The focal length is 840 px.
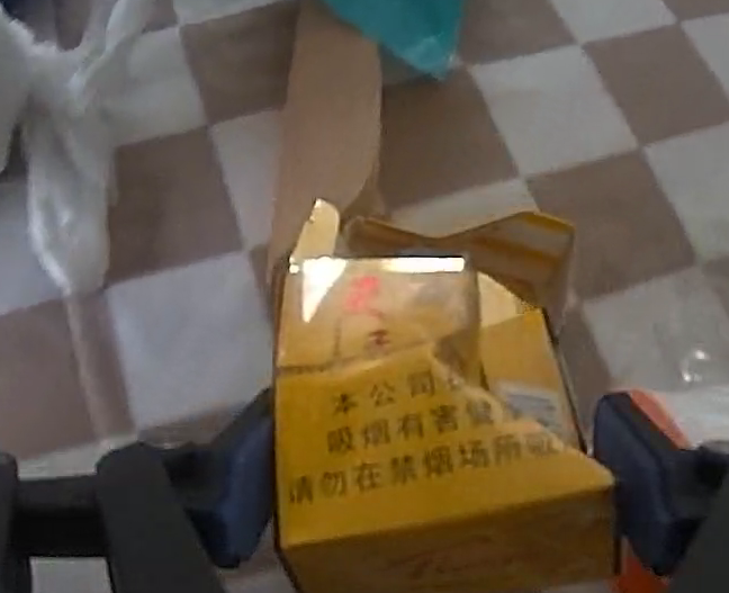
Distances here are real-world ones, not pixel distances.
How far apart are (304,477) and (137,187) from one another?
126 millimetres

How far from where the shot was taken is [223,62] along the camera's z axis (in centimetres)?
23.4

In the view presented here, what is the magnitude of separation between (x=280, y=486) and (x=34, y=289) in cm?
11.8

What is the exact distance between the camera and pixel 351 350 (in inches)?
5.12

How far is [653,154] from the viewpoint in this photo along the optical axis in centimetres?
22.8

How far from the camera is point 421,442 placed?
0.379 feet

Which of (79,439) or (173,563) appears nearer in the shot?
(173,563)

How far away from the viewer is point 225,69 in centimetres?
23.3

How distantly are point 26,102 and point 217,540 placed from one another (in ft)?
0.470

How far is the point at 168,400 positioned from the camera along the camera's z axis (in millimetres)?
195

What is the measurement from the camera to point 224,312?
0.672 feet

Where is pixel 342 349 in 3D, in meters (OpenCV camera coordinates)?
(-0.003, 0.008, 0.130)

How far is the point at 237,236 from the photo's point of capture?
213 millimetres

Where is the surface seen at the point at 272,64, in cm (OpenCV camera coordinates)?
(-2.7, -6.6, 23.4)

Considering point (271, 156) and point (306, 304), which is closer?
point (306, 304)

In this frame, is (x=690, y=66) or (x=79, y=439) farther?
(x=690, y=66)

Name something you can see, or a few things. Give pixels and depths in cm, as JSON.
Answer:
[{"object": "torn yellow cigarette box", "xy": [434, 436], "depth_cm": 11.6}, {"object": "tan wooden stick", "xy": [327, 122], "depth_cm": 21.4}]

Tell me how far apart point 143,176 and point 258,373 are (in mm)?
64
